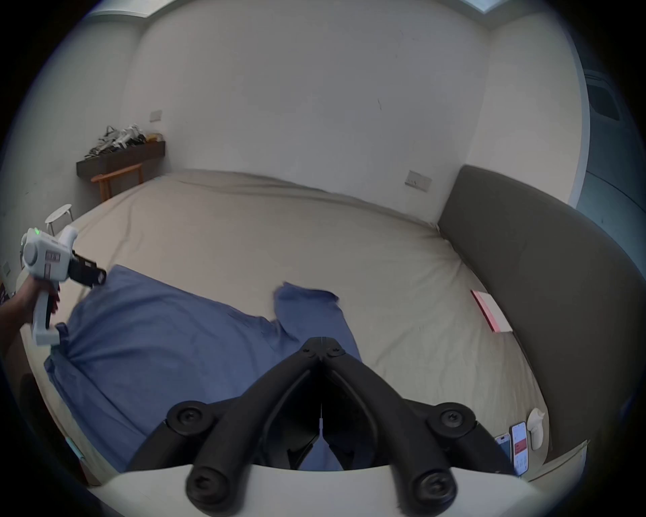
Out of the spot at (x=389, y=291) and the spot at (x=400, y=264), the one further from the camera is the spot at (x=400, y=264).
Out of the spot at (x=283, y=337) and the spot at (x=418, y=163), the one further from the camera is the spot at (x=418, y=163).
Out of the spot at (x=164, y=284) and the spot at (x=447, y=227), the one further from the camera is the spot at (x=447, y=227).
